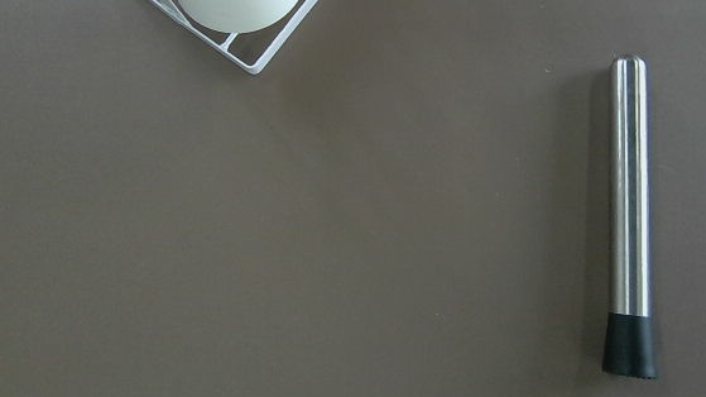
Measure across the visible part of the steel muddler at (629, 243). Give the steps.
Actual size ~ 20.7 cm
Opposite edges: (629, 57), (629, 376)
Size in pixels = 376 - 57 = 319 px
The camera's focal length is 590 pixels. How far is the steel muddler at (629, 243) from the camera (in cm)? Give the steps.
Depth = focal length * actual size / size in pixels = 590 * 20.7 / 319 = 38.3 cm
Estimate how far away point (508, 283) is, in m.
0.379
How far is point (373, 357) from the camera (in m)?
0.363
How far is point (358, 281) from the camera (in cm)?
37.3
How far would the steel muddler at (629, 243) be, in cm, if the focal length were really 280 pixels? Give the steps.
Depth = focal length * actual size / size in pixels = 280 * 20.7 / 319 = 18.2 cm
